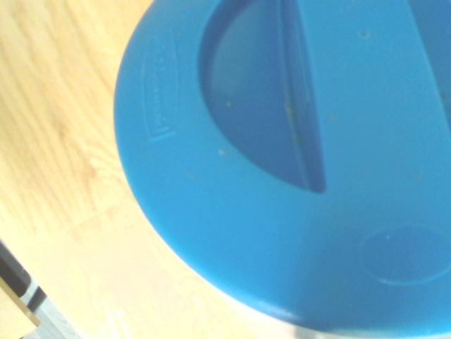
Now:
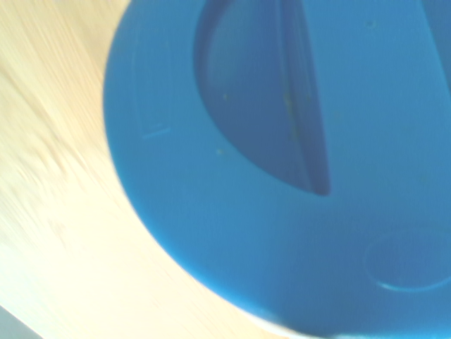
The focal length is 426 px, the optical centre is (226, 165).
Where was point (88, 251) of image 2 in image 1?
[181, 301]
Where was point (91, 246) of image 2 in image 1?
[184, 294]
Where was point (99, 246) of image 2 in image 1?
[193, 296]
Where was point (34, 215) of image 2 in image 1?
[133, 253]
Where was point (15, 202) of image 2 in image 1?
[117, 237]
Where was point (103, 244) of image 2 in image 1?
[197, 294]
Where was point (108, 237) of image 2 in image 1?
[202, 287]
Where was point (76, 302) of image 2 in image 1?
out of view
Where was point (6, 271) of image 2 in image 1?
[100, 313]
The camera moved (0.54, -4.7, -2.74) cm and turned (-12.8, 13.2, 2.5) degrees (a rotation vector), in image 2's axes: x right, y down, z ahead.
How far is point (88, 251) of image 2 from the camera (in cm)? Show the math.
Same point in image 1: (181, 301)
Lens distortion: small
Without the rotation = (181, 301) rotated by (12.8, -13.2, -2.5) degrees = (86, 209)
Disparity in y = 209 − 251 = -42 px
Pixels from centre = 209 − 165 = 44 px
Depth = (focal length × move down − pixels from centre × move ahead) / disparity = (426 × (-4.7) − 44 × (-2.74)) / (-42) = (-2002.2 − (-120.56)) / (-42) = -1881.64 / (-42) = 44.8 cm
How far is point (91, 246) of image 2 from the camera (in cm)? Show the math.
Same point in image 1: (184, 294)
Lens distortion: small
Without the rotation = (184, 294) rotated by (12.8, -13.2, -2.5) degrees = (88, 202)
Disparity in y = 202 − 246 = -44 px
Pixels from centre = 202 − 165 = 37 px
Depth = (focal length × move down − pixels from centre × move ahead) / disparity = (426 × (-4.7) − 37 × (-2.74)) / (-44) = (-2002.2 − (-101.38)) / (-44) = -1900.82 / (-44) = 43.2 cm
